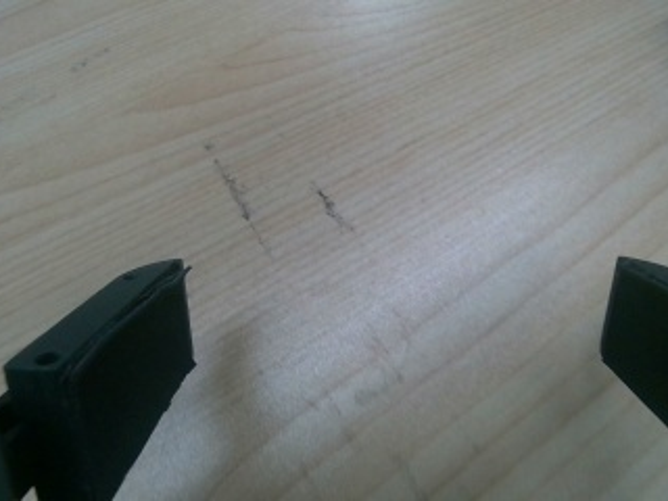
Distance to the spot at pixel 579,293 exceeds distance to the spot at pixel 165,406 by how much (m)?
Answer: 0.031 metres
I'd like the distance from the camera to the spot at pixel 124,236. (Unit: m)
Answer: 0.127 metres
How far from the camera would you say the spot at pixel 105,88 is (m)?
Answer: 0.148 metres
